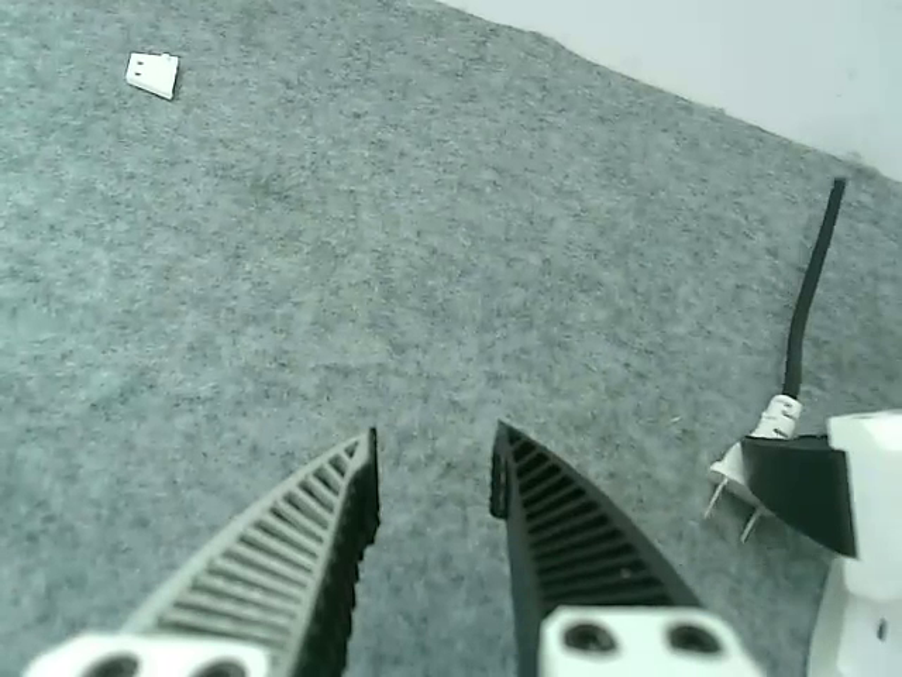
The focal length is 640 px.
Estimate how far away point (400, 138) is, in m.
0.23
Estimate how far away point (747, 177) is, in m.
0.25
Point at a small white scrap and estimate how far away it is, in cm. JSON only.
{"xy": [154, 75], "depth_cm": 21.7}
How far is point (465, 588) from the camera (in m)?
0.18
